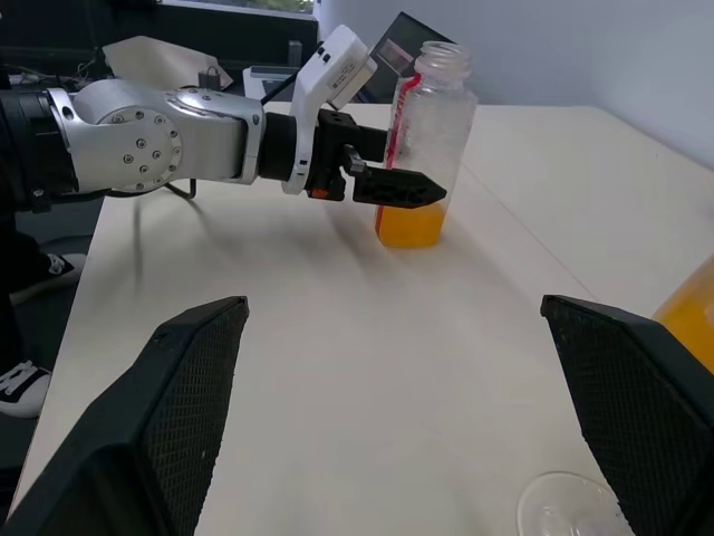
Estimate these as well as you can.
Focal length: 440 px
<question>From where this photo was taken, how far away is the spot at pixel (476, 197)?</question>
<answer>474 mm.</answer>
<question>I want the one farther from the camera, the spot at pixel (184, 396) or the spot at pixel (414, 171).</question>
<answer>The spot at pixel (414, 171).</answer>
<question>Camera distance of the spot at pixel (163, 226)?</question>
<answer>361 mm.</answer>
<question>Depth check: which is nearer the camera, the spot at pixel (205, 144) or the spot at pixel (337, 250)?</question>
<answer>The spot at pixel (205, 144).</answer>
<question>How far apart are the spot at pixel (156, 182) and the spot at pixel (184, 396) in real space, point to point?</question>
<answer>270 mm.</answer>
<question>For this image, is the spot at pixel (156, 182) less than 240 mm away from the camera? True or false?</question>
<answer>False.</answer>
<question>How far is the spot at pixel (476, 197) located from the spot at pixel (337, 250)?</question>
<answer>191 mm.</answer>
